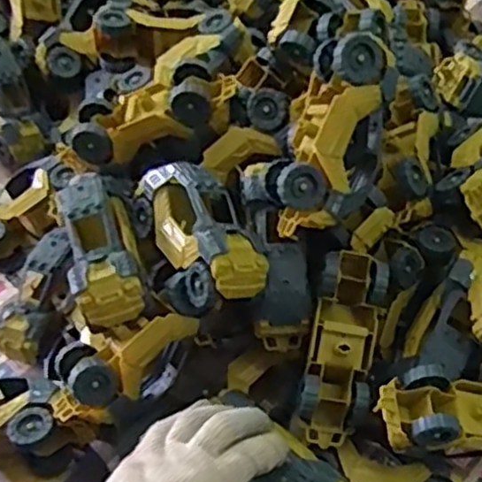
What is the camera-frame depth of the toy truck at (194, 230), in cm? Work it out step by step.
Opposite edges: (161, 166), (210, 310)
True span across the line of sight: about 14.0 cm
Span in the image = sqrt((210 - 161)^2 + (310 - 166)^2) = 152 px
Focal length: about 670 px
Depth = focal length * true span / span in the image = 670 * 14.0 / 152 = 61.7 cm
